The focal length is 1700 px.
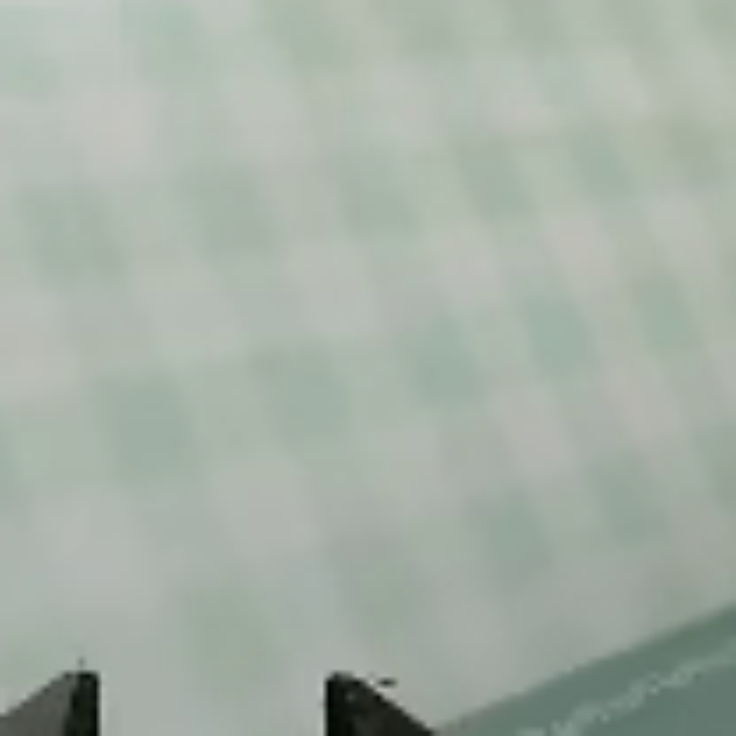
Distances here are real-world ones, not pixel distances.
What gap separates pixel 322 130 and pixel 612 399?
0.177 metres

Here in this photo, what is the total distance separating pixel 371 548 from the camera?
65.1 centimetres

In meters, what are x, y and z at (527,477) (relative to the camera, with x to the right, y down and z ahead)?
(0.066, 0.046, 0.717)

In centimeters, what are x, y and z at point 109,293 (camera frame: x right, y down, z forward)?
(-9.5, -2.8, 62.6)

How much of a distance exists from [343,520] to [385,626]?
0.043 metres

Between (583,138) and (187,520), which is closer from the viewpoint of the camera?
(187,520)

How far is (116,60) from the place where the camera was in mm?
675

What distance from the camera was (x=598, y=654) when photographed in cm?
70.0

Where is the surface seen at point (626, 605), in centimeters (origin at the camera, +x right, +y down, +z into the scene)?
(10.9, 10.0, 72.2)

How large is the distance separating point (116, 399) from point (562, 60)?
0.343 m

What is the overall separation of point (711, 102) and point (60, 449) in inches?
18.22

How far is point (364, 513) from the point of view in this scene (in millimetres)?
656

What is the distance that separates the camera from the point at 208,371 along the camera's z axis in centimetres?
63.8

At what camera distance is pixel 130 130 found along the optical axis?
0.665m

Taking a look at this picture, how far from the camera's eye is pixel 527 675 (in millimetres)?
672

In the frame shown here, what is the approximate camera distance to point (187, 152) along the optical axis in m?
0.677

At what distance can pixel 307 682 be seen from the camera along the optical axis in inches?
23.90

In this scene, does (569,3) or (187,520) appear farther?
(569,3)

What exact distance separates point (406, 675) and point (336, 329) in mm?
143

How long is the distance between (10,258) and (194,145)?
0.108 meters
